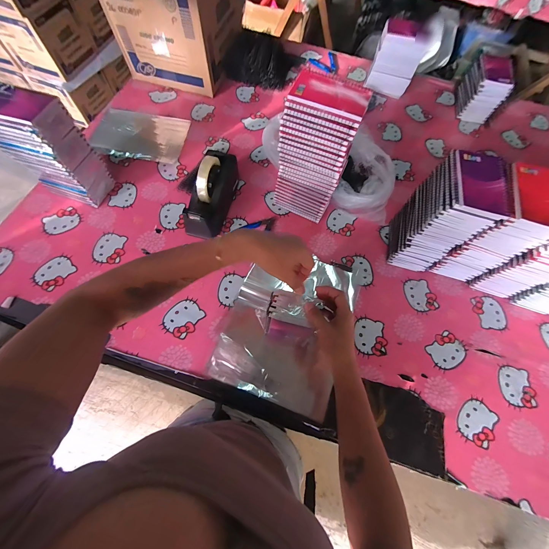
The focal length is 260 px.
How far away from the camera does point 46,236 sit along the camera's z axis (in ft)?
2.074

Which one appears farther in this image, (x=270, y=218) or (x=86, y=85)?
(x=86, y=85)

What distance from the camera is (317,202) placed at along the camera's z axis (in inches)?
24.50

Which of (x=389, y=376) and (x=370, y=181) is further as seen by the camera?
(x=370, y=181)

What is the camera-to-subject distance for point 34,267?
60.2cm

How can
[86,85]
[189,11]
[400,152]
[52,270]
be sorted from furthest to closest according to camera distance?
1. [86,85]
2. [400,152]
3. [189,11]
4. [52,270]

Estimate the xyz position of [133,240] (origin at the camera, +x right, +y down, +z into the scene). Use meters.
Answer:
(-0.349, -0.083, 0.638)

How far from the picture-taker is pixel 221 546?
195mm

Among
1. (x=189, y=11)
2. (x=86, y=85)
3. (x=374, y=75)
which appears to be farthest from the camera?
(x=86, y=85)

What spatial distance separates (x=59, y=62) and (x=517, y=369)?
2.622m

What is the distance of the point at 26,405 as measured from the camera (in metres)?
0.201

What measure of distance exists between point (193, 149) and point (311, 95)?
0.441 metres

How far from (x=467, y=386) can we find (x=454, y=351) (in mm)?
71

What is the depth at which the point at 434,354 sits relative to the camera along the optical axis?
0.566 meters

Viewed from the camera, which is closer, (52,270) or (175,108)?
(52,270)

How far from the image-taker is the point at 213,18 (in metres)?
0.743

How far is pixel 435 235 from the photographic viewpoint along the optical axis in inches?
20.27

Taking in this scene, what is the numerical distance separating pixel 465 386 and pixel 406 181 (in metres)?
0.555

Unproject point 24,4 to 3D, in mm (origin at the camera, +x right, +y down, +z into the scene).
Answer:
(-1300, -1405, 1343)

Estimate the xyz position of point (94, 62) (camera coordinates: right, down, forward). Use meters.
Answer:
(-1.248, -1.466, 1.783)

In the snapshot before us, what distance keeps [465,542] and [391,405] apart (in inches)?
53.38

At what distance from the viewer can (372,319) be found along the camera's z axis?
58.8 centimetres

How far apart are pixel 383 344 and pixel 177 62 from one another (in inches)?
39.48
